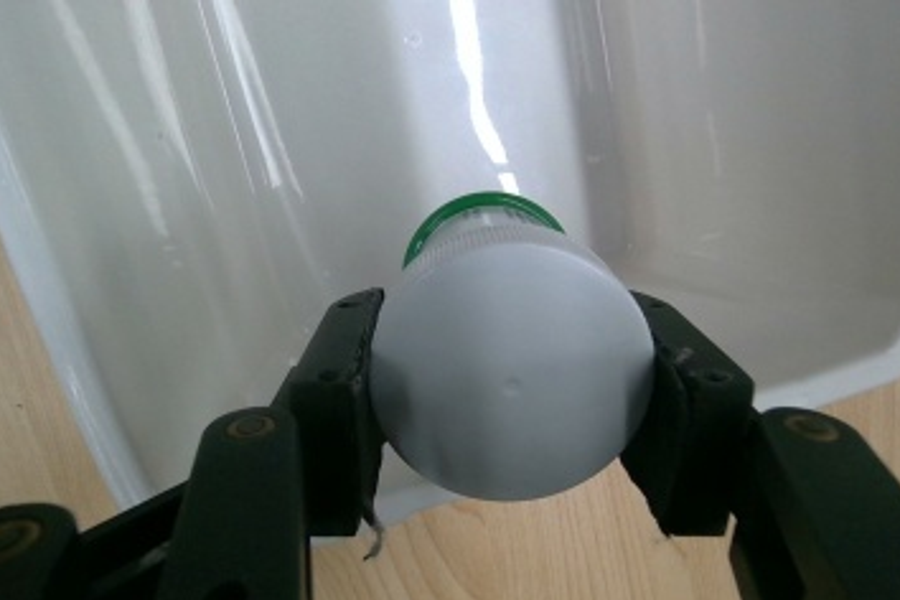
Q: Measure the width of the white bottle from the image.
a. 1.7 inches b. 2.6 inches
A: a
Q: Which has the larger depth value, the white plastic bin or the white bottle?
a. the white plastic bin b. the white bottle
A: a
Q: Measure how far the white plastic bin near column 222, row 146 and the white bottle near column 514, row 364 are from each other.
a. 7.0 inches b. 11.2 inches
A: a
